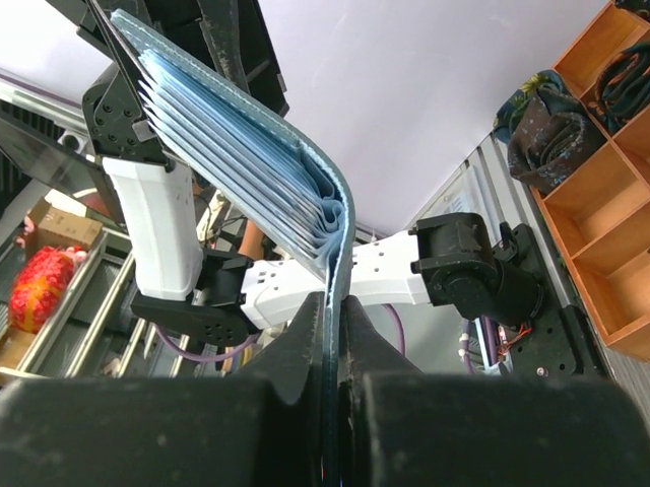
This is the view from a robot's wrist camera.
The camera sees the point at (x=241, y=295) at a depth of 47.0 cm.
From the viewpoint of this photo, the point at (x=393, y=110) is 66.0 cm away.
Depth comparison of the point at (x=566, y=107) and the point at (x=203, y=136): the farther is the point at (x=566, y=107).
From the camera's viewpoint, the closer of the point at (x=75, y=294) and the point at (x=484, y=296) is the point at (x=484, y=296).
